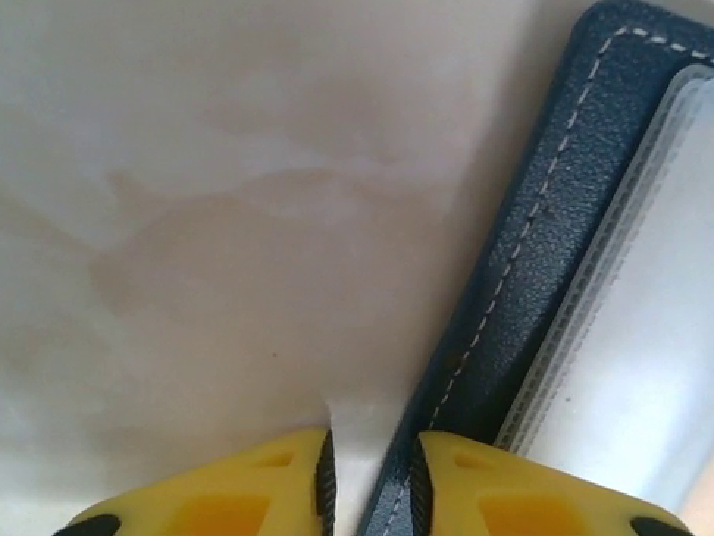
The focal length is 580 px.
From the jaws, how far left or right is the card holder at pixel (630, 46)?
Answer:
right by 3.1cm
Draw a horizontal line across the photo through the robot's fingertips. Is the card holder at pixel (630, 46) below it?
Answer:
no
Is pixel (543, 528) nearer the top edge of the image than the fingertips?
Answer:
no
